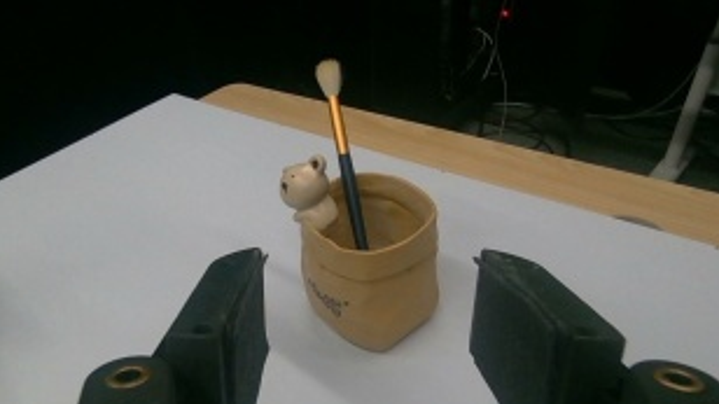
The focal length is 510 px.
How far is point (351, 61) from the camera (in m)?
1.43
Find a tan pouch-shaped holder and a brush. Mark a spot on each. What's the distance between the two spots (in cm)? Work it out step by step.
Tan pouch-shaped holder: pixel (372, 293), depth ~ 26.4 cm
Brush: pixel (327, 68), depth ~ 29.3 cm
Difference in the image plane ~ 13.1 cm
Depth difference = 29.3 - 26.4 = 2.9 cm
Distance = sqrt(difference in the image plane**2 + depth difference**2) = sqrt(13.1**2 + 2.9**2) = 13.4 cm
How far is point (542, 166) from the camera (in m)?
0.46
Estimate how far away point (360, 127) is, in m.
0.56
